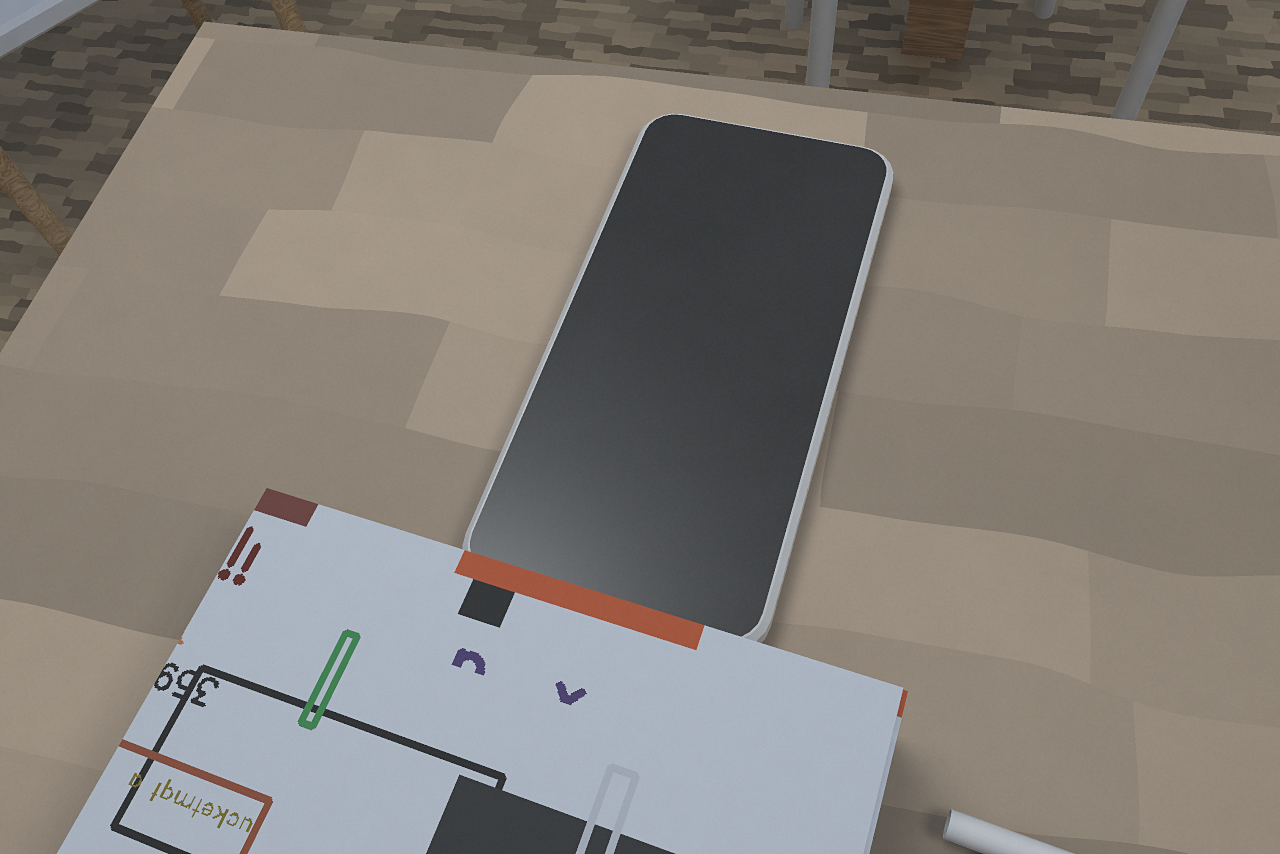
The range from the camera to the spot at pixel x=170, y=135 is 0.327 metres.
The phone at x=692, y=374 is at a depth of 0.261 metres.
The distance from the camera to the spot at pixel x=457, y=696 is 0.202 metres.
